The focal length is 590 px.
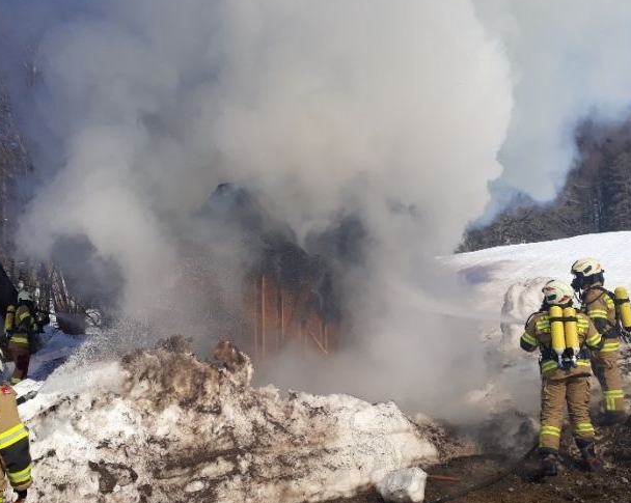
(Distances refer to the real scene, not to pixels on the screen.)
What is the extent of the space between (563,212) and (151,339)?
4521 centimetres

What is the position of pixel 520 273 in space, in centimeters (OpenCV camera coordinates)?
(553, 60, 1644)

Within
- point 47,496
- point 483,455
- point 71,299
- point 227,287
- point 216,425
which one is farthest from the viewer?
point 71,299

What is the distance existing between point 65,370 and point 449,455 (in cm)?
458

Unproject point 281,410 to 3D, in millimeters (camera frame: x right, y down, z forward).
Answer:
(-351, 1629, 6035)

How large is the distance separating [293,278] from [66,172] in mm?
3570

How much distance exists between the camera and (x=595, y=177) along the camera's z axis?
5217 centimetres

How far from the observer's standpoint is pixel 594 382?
7769 millimetres

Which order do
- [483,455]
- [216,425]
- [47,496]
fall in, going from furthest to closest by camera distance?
1. [483,455]
2. [216,425]
3. [47,496]

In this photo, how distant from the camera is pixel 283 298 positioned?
8.74 meters

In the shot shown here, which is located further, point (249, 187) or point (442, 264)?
point (442, 264)

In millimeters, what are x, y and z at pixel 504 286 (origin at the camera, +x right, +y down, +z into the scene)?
(4790, 901, 15379)

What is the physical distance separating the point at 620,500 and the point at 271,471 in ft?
9.89

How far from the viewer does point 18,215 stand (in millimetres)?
9355

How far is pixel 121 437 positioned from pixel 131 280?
127 inches

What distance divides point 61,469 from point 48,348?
23.5 ft

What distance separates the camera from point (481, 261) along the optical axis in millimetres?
19004

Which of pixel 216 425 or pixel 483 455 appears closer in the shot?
pixel 216 425

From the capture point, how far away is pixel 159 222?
8.18 m

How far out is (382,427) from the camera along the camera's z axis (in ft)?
20.1

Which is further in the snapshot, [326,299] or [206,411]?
[326,299]

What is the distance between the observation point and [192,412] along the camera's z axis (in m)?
5.56

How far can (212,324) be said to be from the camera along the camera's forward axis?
810cm
